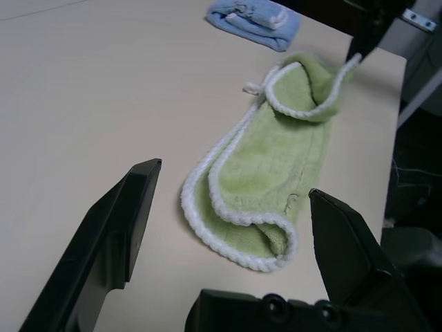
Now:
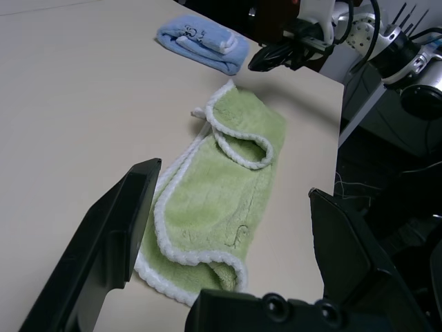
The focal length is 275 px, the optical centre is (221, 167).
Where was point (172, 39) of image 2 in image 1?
[221, 17]
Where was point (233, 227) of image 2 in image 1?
[283, 195]
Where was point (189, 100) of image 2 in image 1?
[239, 76]
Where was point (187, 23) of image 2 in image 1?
[237, 1]
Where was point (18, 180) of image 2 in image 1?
[89, 146]
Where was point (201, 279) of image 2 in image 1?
[252, 241]
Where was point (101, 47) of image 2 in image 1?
[155, 28]
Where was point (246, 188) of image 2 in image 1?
[297, 160]
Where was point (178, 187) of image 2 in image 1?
[230, 156]
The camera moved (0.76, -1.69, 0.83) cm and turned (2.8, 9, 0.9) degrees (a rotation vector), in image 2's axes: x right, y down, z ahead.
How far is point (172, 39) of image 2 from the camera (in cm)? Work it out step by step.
In image 1: (221, 17)
Lens distortion: small
Corrected for the turn = (221, 17) rotated by (-2.8, -9, -0.9) degrees = (176, 33)
Parallax in y = 33 − 39 = -6 px, too small to triangulate
Estimated depth ≈ 51.0 cm
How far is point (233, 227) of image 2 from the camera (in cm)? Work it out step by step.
In image 1: (283, 195)
Lens distortion: small
Corrected for the turn = (283, 195) rotated by (-2.8, -9, -0.9) degrees = (240, 207)
Parallax in y = 207 − 227 = -20 px
Pixels from centre = 207 − 167 = 40 px
Depth = (focal length × move down − pixels from centre × move ahead) ÷ parallax = (275 × (-1.69) − 40 × 0.83) ÷ (-20) = (-464.75 − 33.2) ÷ (-20) = -497.95 ÷ (-20) = 24.9 cm
